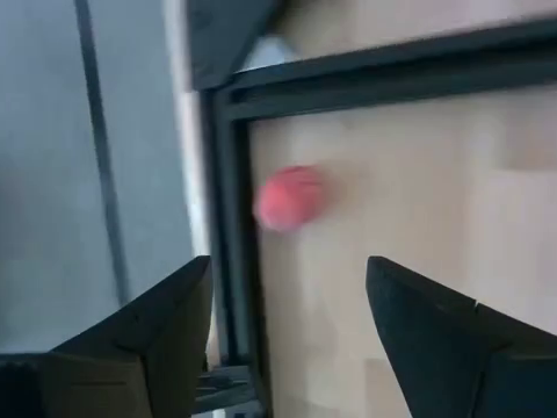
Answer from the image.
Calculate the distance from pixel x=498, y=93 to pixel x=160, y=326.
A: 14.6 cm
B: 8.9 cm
A
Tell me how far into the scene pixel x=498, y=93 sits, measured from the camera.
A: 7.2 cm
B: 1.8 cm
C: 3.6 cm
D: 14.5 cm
D
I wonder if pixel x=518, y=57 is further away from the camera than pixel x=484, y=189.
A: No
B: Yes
A
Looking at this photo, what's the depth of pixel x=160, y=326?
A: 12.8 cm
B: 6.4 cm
B
